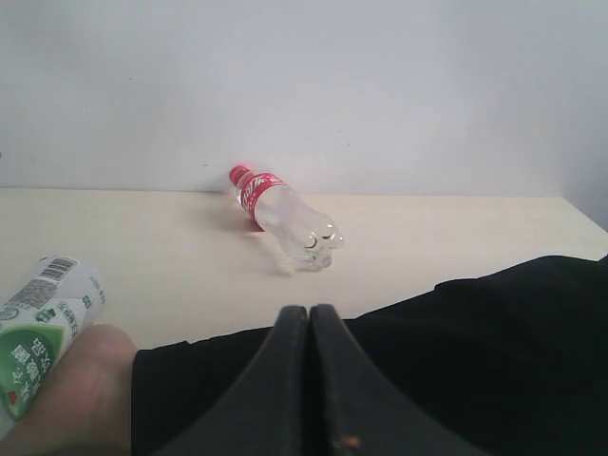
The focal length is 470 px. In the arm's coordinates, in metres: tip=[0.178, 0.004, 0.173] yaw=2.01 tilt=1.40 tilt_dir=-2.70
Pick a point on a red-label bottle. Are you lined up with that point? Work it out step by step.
Red-label bottle: pixel (280, 214)
Going straight down, the gripper lands: below the picture
Error right in the picture ≈ -0.017 m
Error up in the picture ≈ 0.396 m
Picture right, in the arm's axes = (cos(yaw), sin(yaw)) = (cos(2.01), sin(2.01)) = (-0.425, 0.905)
Picture up, in the arm's axes = (-sin(yaw), cos(yaw)) = (-0.905, -0.425)
Move = error right × picture right + error up × picture up = -0.017 × (-0.425, 0.905) + 0.396 × (-0.905, -0.425) = (-0.351, -0.184) m
Goal = tip + move = (0.178, 0.004) + (-0.351, -0.184) = (-0.173, -0.180) m
Distance to move = √((-0.351)² + (-0.184)²) = 0.396 m
Lined up (within 0.02 m)? 0.396 ≥ 0.02, so no
